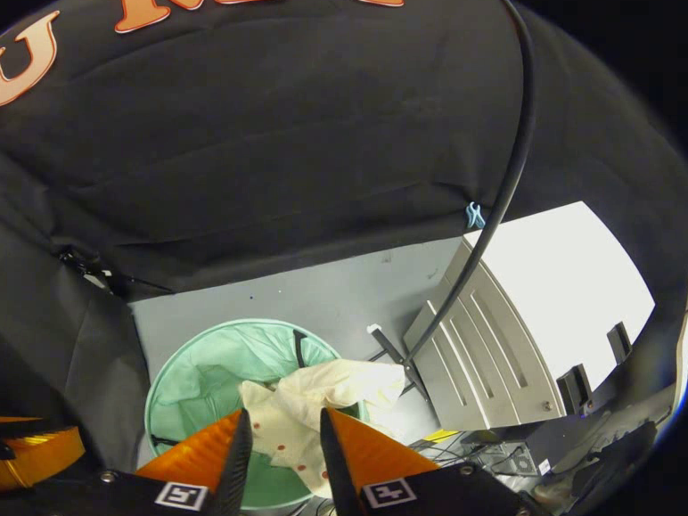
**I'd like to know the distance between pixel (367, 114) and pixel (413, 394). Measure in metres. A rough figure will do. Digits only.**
1.01

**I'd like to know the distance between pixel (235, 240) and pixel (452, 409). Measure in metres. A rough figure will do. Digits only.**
0.93

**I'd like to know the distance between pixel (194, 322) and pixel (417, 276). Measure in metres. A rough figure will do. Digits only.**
0.94

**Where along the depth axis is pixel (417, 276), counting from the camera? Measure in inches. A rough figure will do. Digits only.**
48

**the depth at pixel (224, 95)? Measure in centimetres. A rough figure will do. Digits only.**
52

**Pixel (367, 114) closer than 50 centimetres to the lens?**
Nope.

